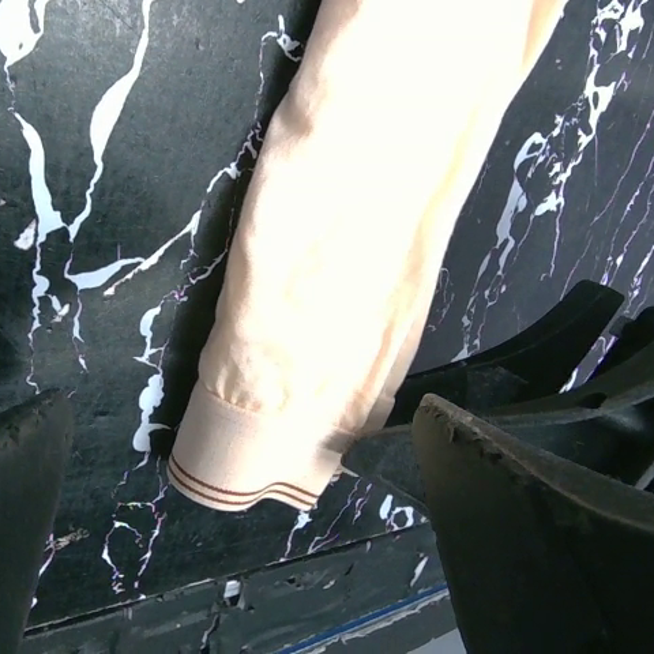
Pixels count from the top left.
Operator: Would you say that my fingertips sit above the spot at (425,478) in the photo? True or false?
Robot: True.
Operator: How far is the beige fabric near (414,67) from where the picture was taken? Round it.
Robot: It's about 18 centimetres away.
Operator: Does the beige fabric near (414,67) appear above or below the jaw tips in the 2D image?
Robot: The beige fabric near (414,67) appears above the jaw tips in the 2D image.
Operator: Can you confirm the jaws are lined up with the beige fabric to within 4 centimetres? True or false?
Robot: false
